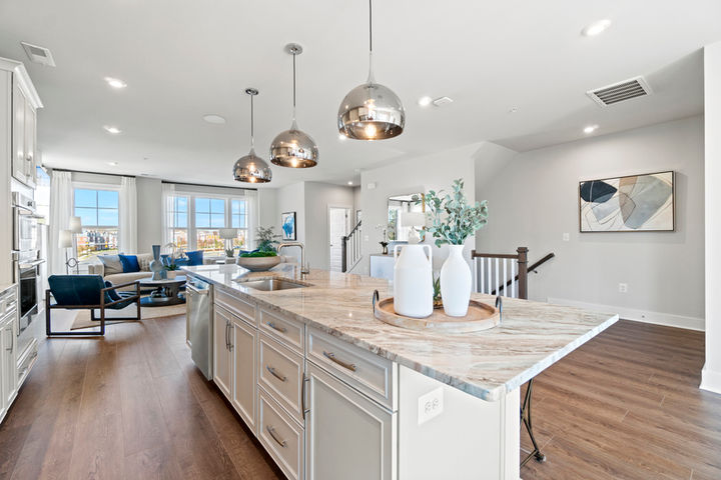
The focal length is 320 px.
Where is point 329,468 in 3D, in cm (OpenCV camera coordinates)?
(-11, 86, 120)

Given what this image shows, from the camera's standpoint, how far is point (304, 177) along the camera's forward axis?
25.0 ft

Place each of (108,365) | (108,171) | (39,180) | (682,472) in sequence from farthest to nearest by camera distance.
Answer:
(108,171) > (39,180) > (108,365) > (682,472)

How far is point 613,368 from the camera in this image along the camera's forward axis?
2801mm

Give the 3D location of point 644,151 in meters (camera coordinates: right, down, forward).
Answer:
(3.66, -1.14, 4.13)

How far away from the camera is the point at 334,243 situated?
8898 mm

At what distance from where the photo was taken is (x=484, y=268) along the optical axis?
4.82 m

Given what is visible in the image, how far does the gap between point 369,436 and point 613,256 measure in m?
4.81

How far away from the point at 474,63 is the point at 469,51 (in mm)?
196

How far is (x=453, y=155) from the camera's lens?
5078 mm

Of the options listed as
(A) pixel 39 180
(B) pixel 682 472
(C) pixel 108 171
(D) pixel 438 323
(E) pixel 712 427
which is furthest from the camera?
(C) pixel 108 171

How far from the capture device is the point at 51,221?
631 centimetres

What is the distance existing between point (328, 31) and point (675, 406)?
11.3 feet

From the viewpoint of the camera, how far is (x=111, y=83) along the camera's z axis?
287 cm

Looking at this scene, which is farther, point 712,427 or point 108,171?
point 108,171

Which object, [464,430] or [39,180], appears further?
[39,180]

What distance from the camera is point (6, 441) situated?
1.86 m

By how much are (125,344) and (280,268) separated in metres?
1.99

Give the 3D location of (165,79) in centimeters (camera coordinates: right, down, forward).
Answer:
(-171, -141, 281)

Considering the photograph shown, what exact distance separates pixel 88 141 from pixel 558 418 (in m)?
6.37

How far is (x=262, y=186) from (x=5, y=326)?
7.41m

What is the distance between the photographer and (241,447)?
182 cm

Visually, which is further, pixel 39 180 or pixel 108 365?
pixel 39 180
